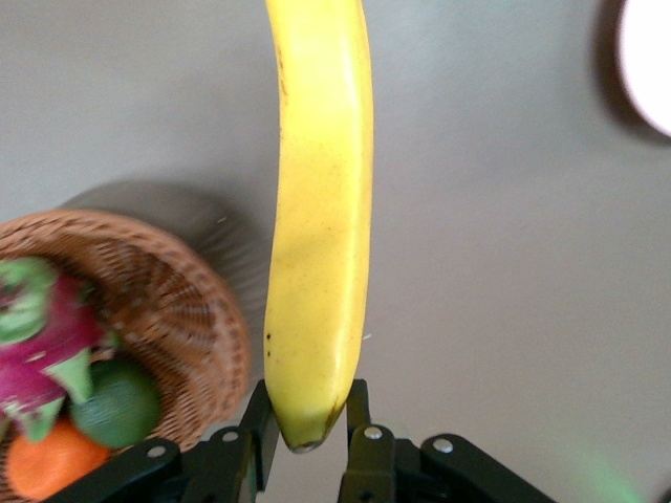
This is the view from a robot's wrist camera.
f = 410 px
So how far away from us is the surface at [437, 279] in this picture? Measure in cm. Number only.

40.3

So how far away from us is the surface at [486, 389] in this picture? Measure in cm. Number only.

45.0

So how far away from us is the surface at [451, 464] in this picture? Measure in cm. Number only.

10.0

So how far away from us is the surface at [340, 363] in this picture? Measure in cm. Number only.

13.1

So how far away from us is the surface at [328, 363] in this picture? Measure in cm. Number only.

13.0

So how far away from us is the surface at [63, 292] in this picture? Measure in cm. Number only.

29.7

